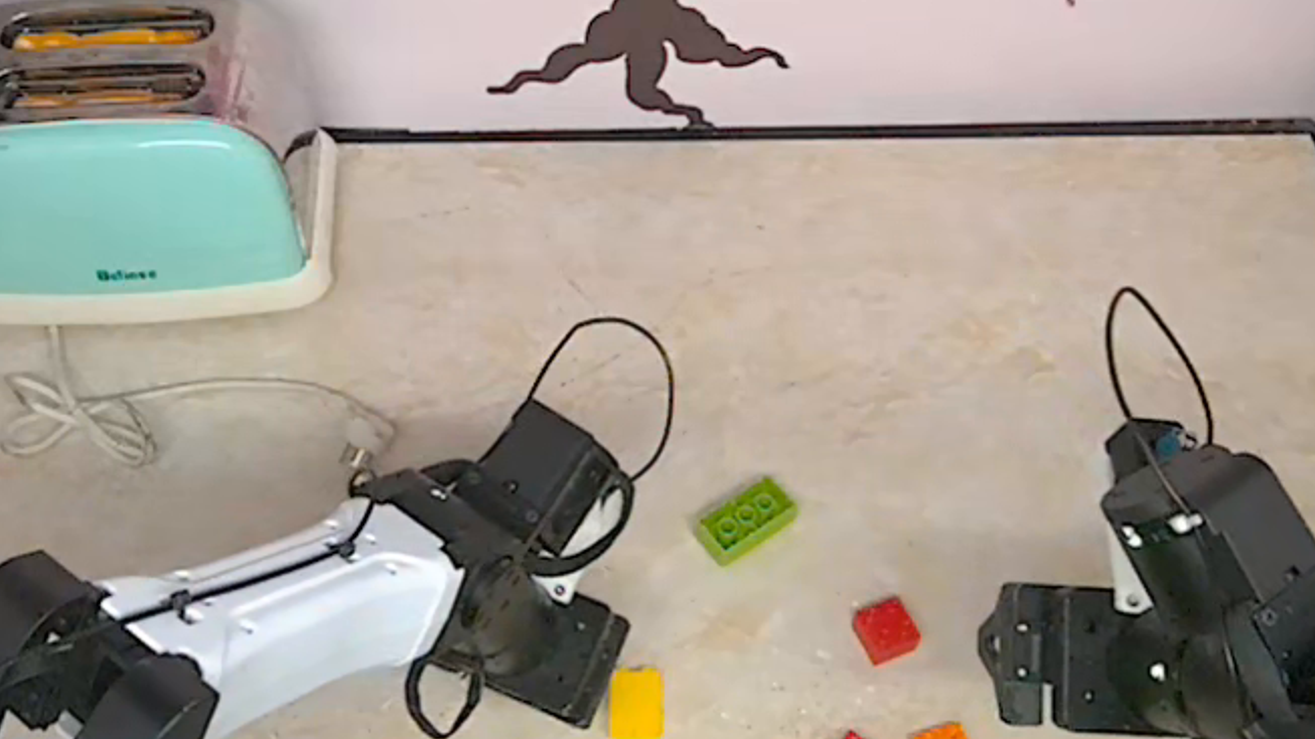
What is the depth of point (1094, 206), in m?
1.20
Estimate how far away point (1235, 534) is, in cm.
56.8
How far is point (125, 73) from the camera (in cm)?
103.3
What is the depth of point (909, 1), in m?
1.19
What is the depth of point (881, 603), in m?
0.95
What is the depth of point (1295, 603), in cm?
56.7
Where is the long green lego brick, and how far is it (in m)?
(736, 532), 0.977 m
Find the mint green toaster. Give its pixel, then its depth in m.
(87, 135), 1.006 m
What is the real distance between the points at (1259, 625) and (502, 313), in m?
0.66
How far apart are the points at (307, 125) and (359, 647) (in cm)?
62.9
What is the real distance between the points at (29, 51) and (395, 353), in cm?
34.0
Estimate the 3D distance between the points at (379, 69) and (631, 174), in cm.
23.2
